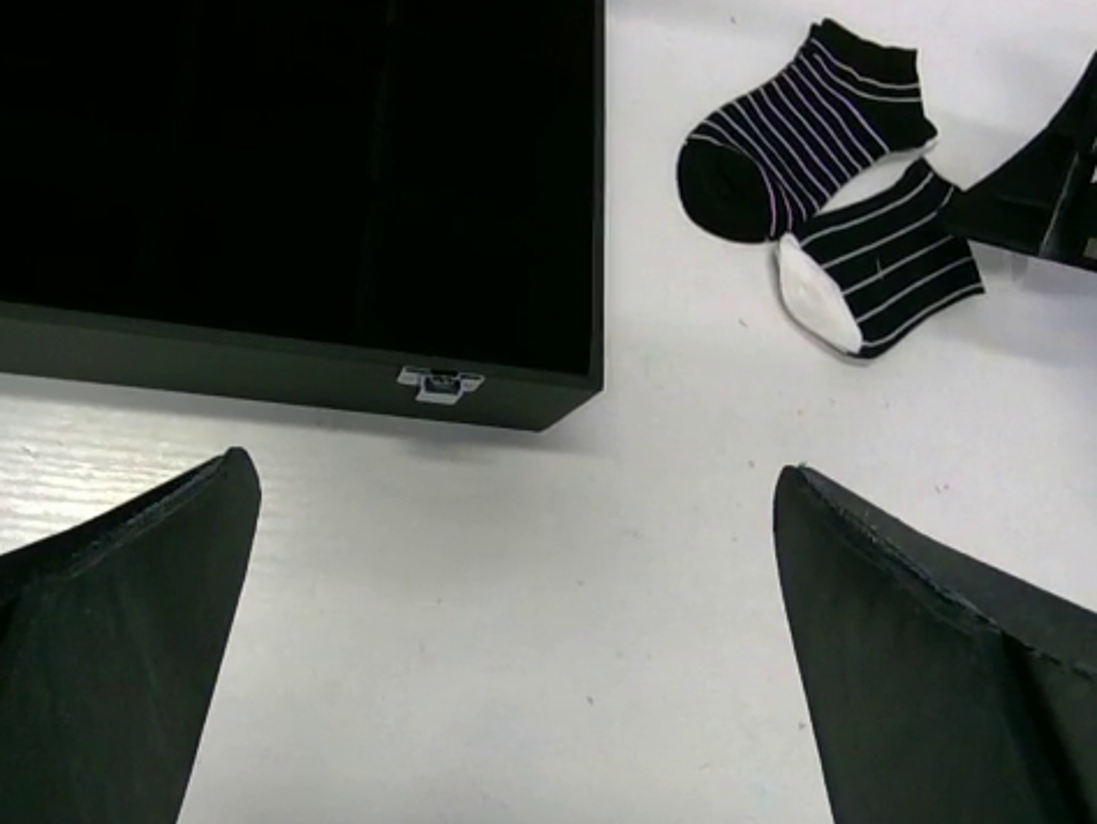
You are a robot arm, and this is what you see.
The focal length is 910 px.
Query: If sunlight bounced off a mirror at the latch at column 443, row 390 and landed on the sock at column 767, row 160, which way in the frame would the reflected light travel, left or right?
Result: right
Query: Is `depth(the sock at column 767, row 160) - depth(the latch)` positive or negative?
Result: positive
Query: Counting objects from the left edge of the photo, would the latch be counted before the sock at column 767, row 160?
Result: yes
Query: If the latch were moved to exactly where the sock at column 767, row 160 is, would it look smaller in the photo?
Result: yes
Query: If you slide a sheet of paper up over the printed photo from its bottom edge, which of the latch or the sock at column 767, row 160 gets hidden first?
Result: the latch
